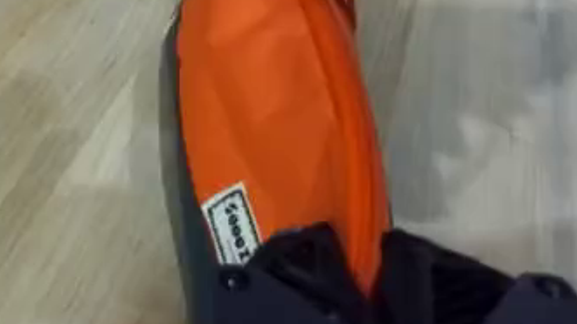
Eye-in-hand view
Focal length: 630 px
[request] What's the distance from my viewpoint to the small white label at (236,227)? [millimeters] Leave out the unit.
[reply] 230
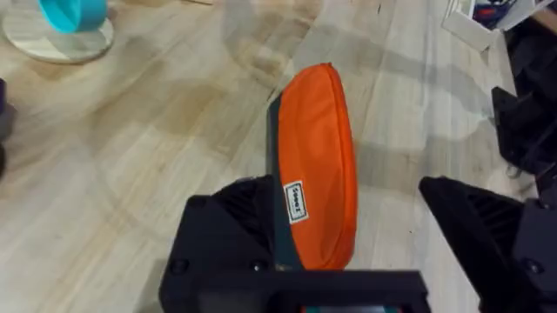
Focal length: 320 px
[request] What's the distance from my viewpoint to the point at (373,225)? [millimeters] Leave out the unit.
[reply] 364
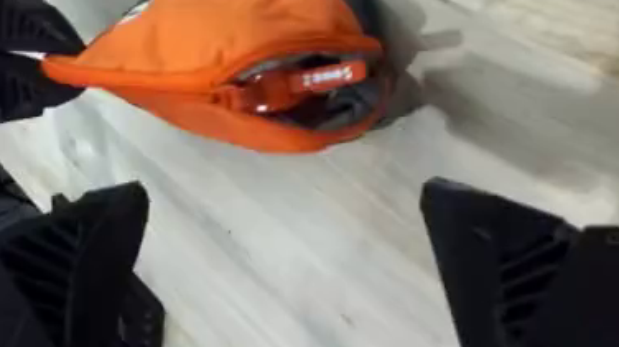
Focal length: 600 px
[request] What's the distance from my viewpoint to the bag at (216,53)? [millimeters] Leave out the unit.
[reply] 251
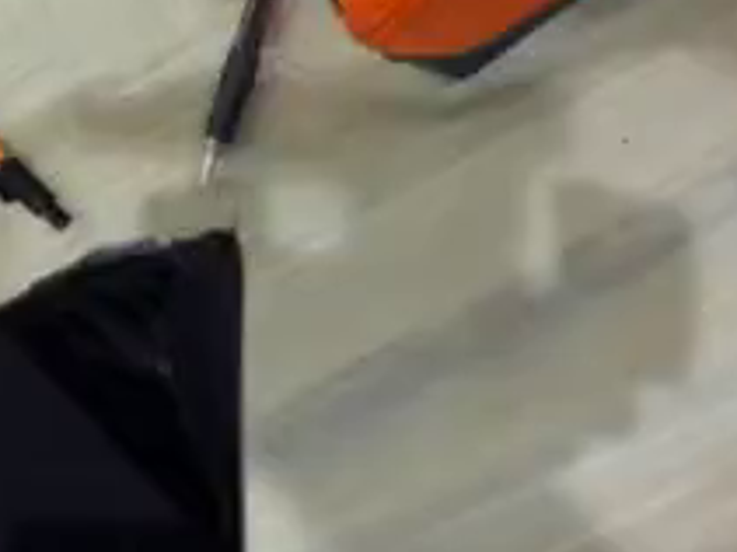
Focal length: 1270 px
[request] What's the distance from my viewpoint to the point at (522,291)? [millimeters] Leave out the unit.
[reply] 468
